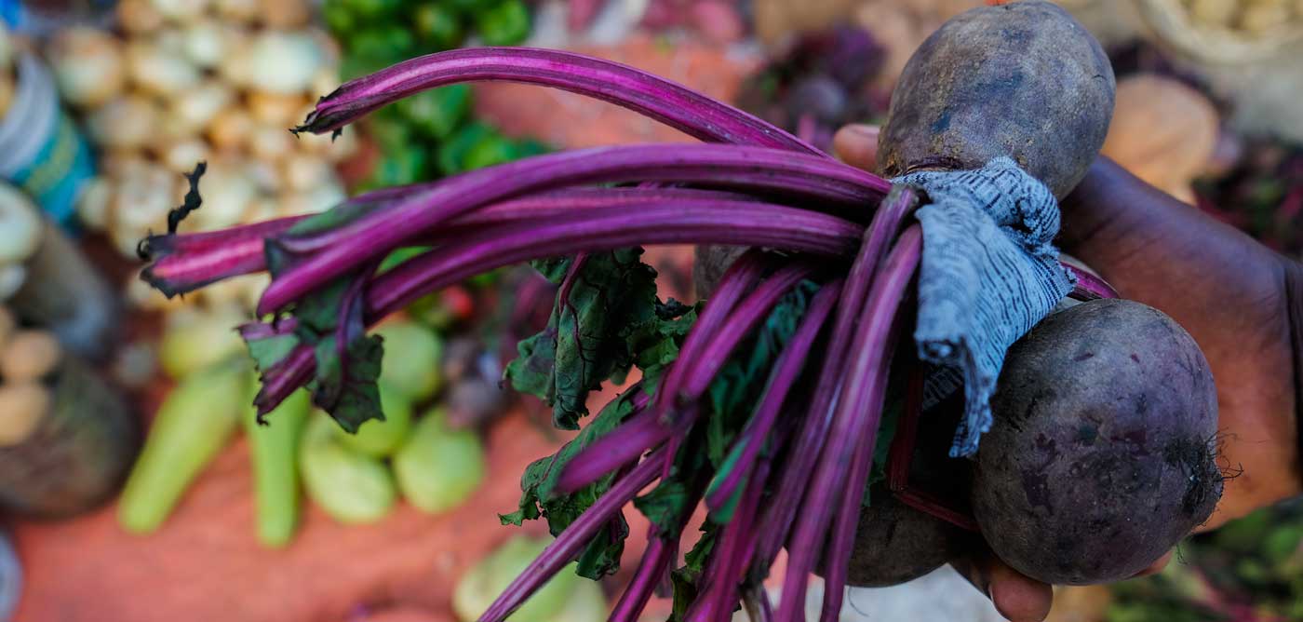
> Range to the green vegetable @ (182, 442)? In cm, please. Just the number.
58.3
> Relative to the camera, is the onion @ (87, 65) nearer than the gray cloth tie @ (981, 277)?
nope
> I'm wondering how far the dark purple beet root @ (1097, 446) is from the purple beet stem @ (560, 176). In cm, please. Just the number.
18.3
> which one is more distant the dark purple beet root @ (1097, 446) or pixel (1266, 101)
pixel (1266, 101)
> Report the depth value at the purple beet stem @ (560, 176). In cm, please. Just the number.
23.8
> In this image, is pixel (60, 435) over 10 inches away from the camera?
yep
